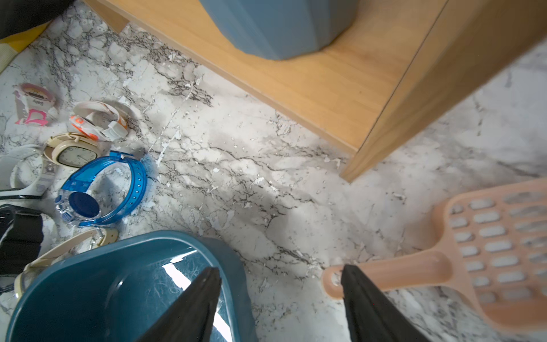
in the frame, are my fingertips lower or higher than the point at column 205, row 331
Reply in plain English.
In the frame, the fingertips appear higher than the point at column 205, row 331.
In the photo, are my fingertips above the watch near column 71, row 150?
No.
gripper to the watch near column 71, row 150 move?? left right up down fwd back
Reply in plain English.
That's 220mm left, 13mm up and 128mm forward.
